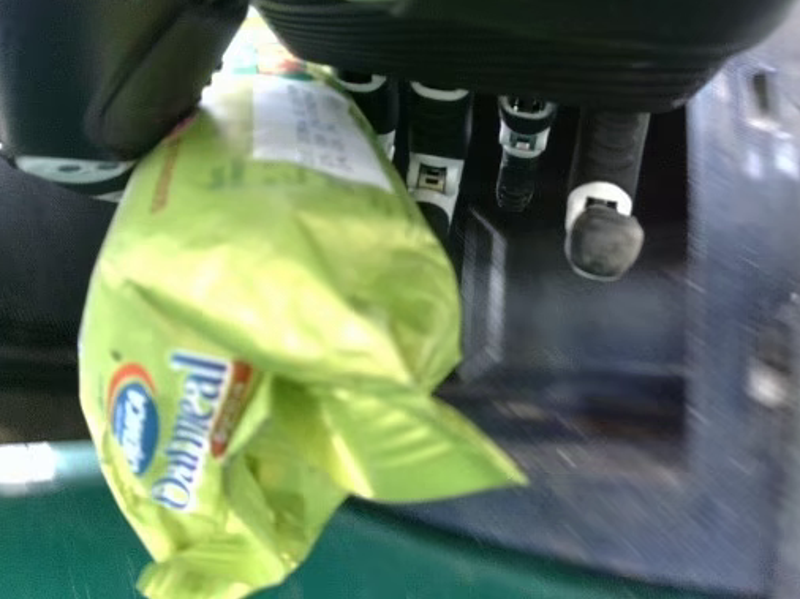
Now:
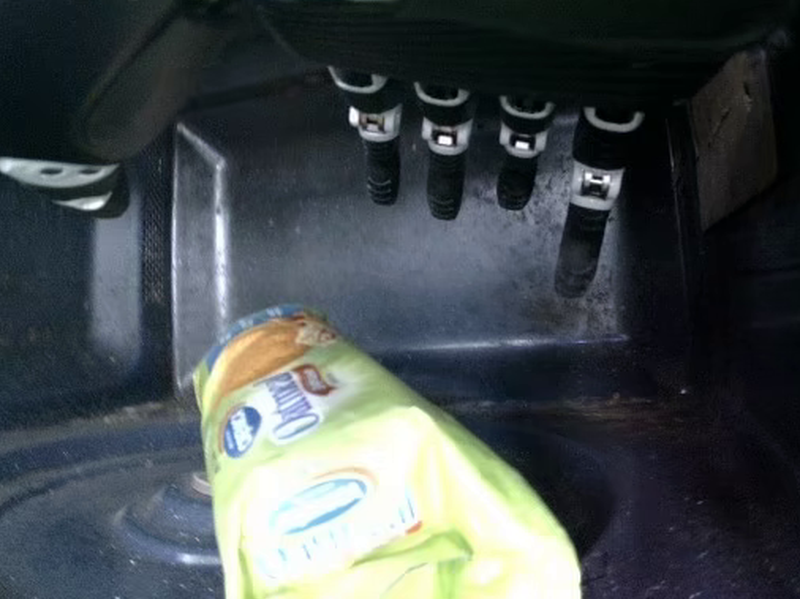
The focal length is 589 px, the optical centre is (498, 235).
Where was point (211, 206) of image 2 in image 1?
[490, 263]
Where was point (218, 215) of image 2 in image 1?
[495, 270]
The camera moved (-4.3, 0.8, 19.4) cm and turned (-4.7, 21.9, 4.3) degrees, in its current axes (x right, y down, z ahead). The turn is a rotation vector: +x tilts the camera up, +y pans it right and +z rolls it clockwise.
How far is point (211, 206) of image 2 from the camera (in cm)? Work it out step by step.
Same point in image 1: (490, 263)
Lens distortion: too large to triangulate
Depth ≈ 35.8 cm
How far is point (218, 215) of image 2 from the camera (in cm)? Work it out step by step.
Same point in image 1: (495, 270)
Lens distortion: too large to triangulate
Depth ≈ 36.0 cm
